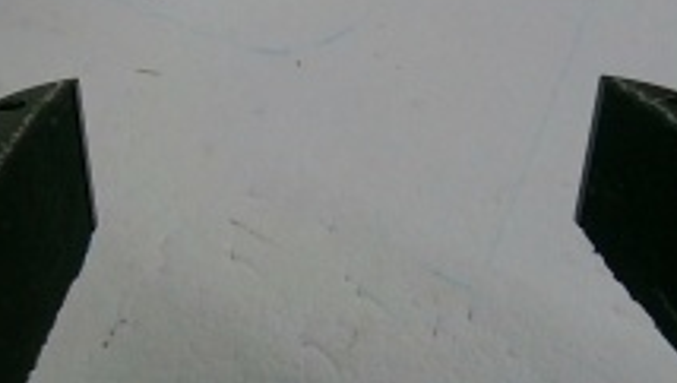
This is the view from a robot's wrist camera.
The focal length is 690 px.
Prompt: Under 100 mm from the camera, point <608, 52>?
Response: No

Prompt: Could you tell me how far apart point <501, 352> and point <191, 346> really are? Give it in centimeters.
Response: 7.3 cm

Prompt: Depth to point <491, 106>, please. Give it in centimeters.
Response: 22.1 cm

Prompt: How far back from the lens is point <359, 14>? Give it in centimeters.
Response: 24.5 cm

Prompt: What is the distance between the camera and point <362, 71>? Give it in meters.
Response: 0.226 m

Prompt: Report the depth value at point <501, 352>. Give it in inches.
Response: 6.6 in

